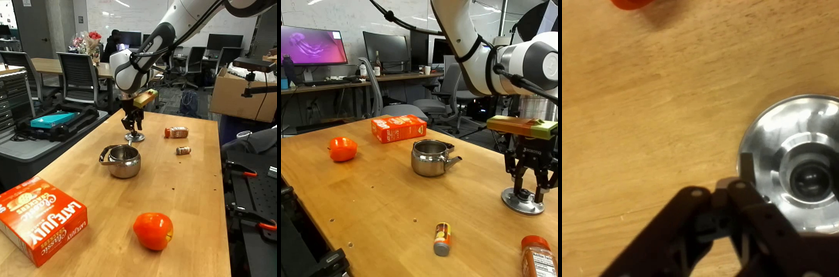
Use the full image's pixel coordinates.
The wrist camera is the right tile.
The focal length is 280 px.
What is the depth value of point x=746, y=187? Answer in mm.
121 mm
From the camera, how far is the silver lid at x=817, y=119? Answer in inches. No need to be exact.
6 in
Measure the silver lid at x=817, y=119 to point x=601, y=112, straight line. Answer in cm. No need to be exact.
15 cm
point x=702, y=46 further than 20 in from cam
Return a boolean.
false
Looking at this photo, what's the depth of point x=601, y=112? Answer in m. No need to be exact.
0.22 m
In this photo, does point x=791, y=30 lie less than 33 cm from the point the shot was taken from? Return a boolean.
true
